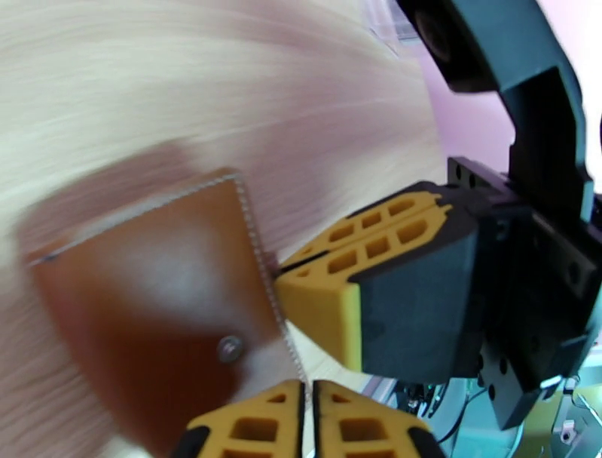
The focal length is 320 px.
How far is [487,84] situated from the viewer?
2.53 inches

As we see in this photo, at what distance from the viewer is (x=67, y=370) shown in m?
0.07

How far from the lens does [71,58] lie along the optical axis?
0.07m

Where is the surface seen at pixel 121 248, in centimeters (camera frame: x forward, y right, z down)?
(7.4, -4.8, 0.5)

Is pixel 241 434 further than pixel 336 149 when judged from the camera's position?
No

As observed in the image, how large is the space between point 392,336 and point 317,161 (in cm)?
12.4

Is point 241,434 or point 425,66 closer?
point 241,434

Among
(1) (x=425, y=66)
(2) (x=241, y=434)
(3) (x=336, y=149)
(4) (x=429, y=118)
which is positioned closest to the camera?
(2) (x=241, y=434)

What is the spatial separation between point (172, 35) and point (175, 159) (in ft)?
0.19

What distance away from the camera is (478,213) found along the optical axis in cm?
7.8

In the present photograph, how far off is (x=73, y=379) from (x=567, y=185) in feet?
0.55

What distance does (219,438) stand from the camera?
5.6cm

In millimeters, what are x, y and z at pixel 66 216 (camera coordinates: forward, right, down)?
(78, -74, -4)

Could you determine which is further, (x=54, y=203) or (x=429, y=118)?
(x=429, y=118)

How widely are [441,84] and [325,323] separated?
55.7 cm

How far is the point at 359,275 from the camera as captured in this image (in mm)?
84

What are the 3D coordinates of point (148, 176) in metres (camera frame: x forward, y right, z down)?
(0.103, -0.055, -0.019)

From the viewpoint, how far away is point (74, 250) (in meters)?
0.07

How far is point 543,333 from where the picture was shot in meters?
0.06

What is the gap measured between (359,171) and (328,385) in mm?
173

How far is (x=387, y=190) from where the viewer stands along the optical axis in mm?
268

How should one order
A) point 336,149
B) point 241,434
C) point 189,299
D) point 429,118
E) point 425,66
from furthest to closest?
point 425,66 → point 429,118 → point 336,149 → point 189,299 → point 241,434
